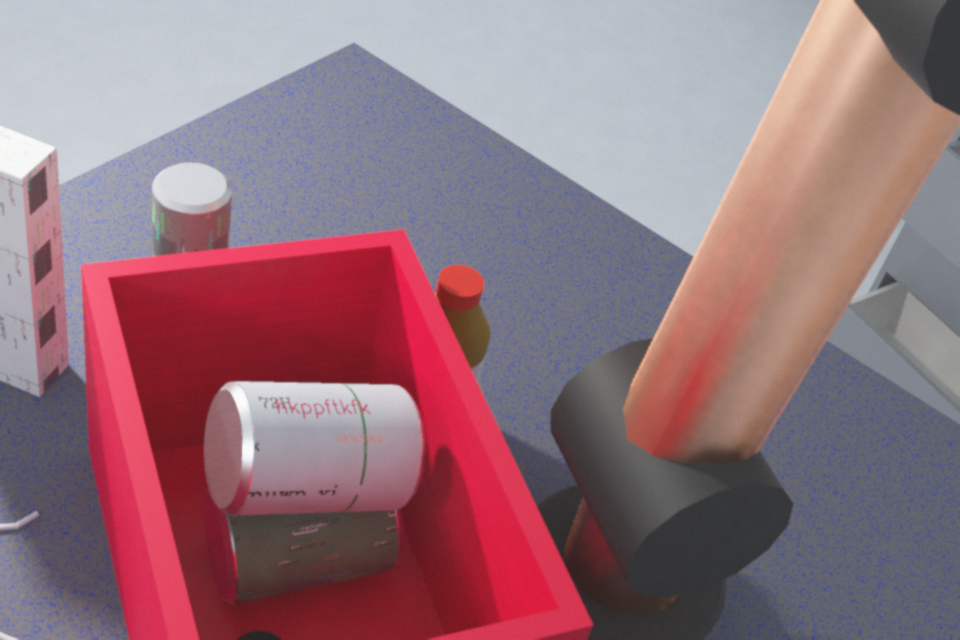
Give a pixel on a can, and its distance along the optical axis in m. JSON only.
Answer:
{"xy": [312, 448], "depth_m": 0.714}

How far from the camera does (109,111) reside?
8.298 ft

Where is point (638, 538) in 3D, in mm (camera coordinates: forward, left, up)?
(718, -87, -120)

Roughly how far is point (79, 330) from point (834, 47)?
602 millimetres

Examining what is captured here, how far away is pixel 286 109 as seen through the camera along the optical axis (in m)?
1.186

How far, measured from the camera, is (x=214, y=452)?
739 mm

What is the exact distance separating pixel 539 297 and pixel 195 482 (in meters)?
0.334

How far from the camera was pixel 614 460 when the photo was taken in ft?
2.433

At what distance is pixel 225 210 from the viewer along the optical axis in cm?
88.7

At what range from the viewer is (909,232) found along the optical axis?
2.035m

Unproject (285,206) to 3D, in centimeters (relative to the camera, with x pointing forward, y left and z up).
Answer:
(109.1, 16.3, 9.5)

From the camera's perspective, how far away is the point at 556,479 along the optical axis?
0.933 meters

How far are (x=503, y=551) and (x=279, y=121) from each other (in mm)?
585

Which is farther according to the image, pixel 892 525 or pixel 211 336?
pixel 892 525

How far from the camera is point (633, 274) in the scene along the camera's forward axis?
1.109 metres

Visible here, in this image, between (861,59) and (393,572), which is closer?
(861,59)

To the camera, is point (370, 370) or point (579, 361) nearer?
point (370, 370)

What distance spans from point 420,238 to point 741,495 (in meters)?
0.454
